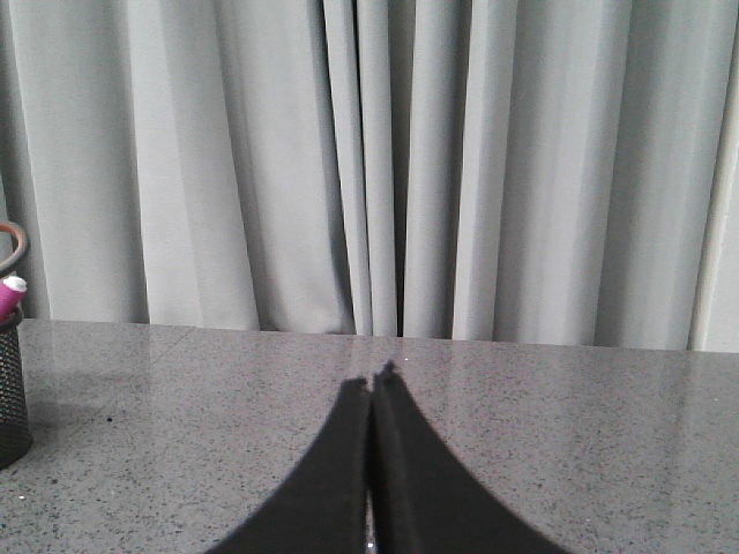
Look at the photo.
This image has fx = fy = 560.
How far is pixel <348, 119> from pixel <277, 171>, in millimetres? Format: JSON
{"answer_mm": 109}

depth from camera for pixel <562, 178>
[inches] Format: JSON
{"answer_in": 25}

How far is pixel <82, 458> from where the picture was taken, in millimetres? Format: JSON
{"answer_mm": 393}

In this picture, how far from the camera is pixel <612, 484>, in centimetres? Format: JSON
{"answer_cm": 38}

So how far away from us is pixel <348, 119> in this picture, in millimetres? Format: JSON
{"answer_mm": 608}

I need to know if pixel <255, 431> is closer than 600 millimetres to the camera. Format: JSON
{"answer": true}

